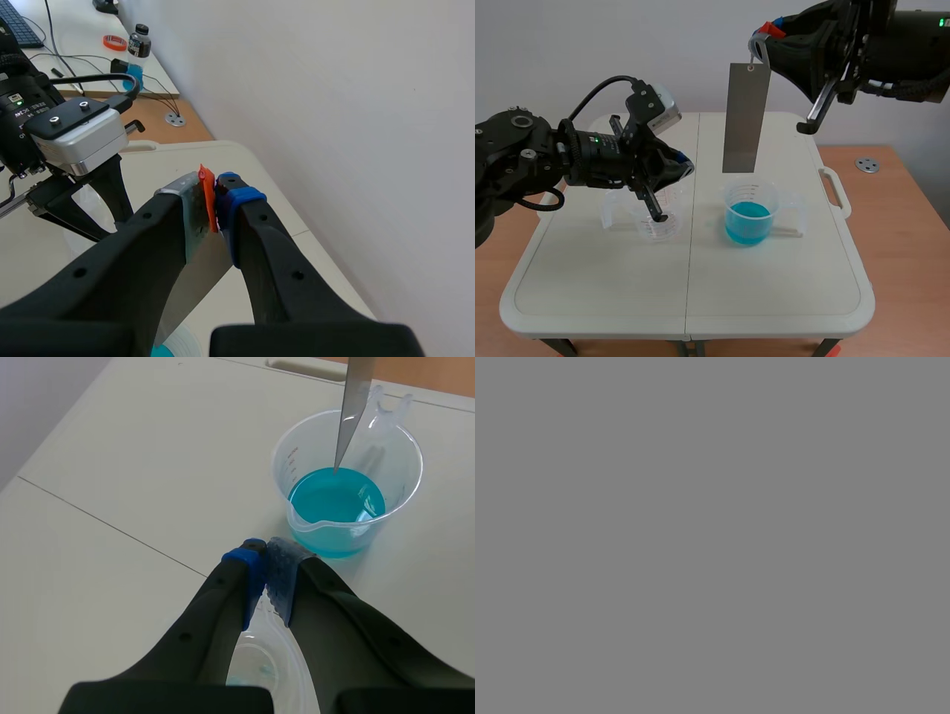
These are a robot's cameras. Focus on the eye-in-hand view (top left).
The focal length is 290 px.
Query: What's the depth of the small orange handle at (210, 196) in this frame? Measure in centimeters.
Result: 12.1
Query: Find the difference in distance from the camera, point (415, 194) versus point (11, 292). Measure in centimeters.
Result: 22.0
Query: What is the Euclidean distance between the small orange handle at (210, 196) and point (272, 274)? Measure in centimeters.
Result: 6.0
